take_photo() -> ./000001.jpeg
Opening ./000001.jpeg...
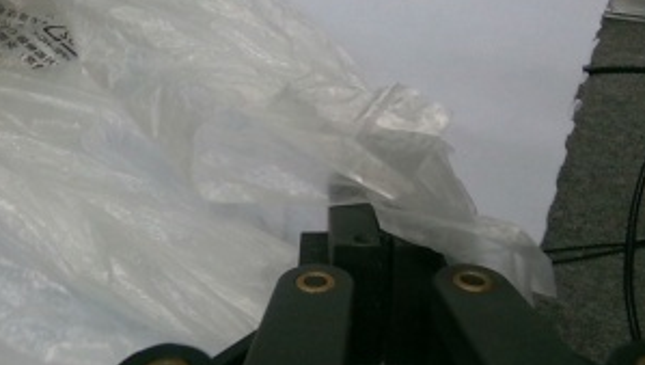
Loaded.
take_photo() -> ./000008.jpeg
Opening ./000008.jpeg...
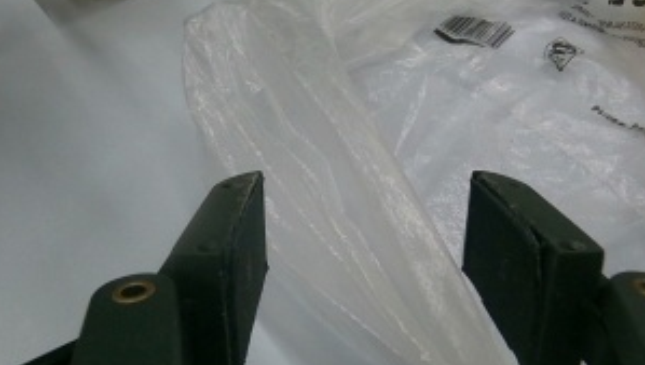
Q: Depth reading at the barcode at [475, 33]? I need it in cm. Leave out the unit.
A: 24.8
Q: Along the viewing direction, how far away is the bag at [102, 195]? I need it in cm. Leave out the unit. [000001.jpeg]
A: 12.3
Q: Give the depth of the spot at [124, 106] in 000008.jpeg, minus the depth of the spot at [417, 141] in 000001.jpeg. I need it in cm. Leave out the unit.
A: 15.0
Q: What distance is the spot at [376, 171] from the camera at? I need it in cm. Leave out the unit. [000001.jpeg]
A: 10.6
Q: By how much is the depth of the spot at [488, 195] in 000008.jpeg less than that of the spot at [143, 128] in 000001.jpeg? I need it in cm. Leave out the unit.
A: 4.1
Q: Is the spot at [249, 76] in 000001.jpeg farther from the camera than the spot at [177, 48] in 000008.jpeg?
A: no
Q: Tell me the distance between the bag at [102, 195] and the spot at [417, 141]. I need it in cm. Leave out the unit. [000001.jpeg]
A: 8.1
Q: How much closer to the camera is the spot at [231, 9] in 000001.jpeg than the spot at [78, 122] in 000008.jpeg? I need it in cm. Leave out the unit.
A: 10.8
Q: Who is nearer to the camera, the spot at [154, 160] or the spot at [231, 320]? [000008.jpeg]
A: spot at [231, 320]
